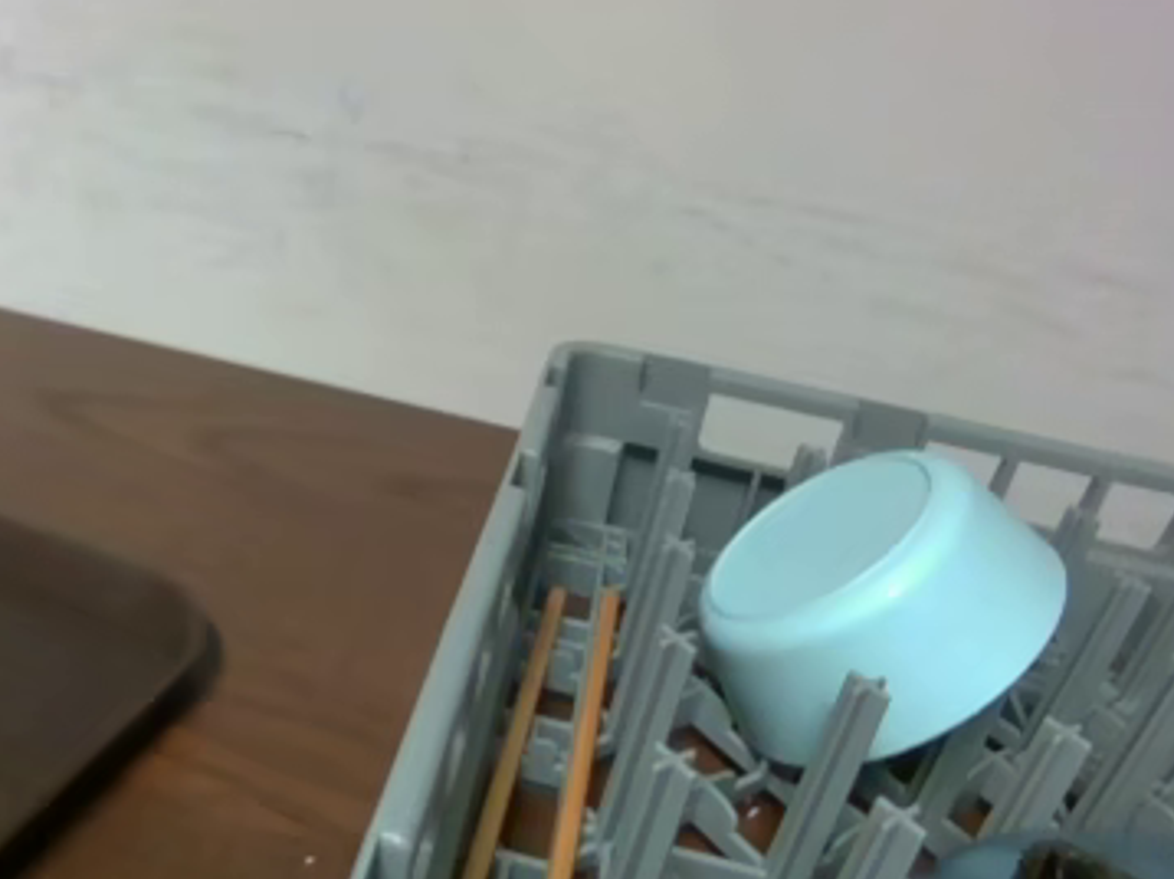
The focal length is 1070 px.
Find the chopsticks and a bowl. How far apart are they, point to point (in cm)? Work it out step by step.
Chopsticks: at (562, 851), depth ≈ 30.9 cm
Bowl: at (883, 601), depth ≈ 30.6 cm
Difference across the image ≈ 11.7 cm
Depth difference = 30.9 - 30.6 = 0.3 cm
Total distance = √(difference across the image² + depth difference²) = √(11.7² + 0.3²) = 11.7 cm
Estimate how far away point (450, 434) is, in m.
0.604
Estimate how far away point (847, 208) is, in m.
0.527
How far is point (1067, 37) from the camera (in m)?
0.478
